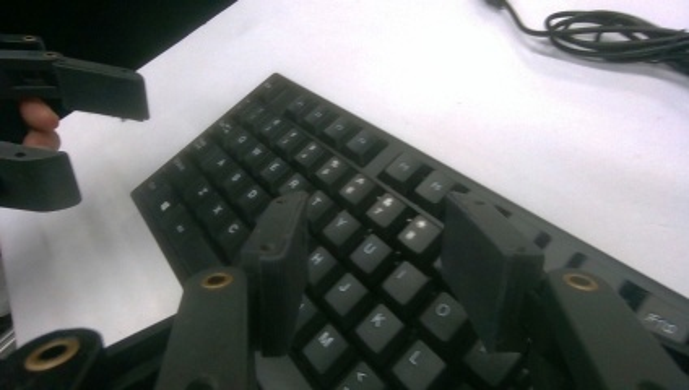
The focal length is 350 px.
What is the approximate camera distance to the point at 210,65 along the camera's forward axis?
315mm

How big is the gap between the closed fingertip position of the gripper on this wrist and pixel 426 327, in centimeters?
4.4

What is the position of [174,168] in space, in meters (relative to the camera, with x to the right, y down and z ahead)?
(-0.103, -0.016, 0.214)

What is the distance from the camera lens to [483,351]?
0.368 feet

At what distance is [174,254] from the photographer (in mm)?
181

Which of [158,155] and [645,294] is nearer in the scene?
[645,294]

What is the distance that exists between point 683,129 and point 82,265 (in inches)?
12.89

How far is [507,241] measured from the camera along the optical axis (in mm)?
72

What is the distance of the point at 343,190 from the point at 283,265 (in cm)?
9.9

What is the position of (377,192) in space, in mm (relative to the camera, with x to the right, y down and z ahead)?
(15, -1, 161)

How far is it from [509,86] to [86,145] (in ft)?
1.070

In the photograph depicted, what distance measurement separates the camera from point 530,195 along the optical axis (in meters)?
0.161

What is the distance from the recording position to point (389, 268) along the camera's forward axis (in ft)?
0.454

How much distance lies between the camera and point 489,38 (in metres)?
0.232

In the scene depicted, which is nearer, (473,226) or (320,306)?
(473,226)

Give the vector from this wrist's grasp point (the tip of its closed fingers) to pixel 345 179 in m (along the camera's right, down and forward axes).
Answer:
(-0.008, -0.014, 0.059)

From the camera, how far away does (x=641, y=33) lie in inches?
7.21

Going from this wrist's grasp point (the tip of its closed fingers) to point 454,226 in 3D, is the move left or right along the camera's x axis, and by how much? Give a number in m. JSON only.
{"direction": "right", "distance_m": 0.020}

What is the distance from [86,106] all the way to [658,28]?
0.959 feet

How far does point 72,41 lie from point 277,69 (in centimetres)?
29.0

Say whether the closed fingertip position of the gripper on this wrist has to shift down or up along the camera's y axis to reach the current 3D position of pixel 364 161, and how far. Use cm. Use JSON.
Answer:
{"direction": "up", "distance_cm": 2.3}

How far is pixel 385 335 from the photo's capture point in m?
0.123

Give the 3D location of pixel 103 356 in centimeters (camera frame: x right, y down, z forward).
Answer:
(-3.9, 2.6, 5.6)

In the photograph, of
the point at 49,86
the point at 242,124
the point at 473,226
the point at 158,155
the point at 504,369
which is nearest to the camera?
the point at 473,226

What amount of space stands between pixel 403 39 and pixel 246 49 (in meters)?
0.145

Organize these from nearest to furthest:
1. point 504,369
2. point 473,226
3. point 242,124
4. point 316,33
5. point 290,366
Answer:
point 473,226
point 504,369
point 290,366
point 242,124
point 316,33
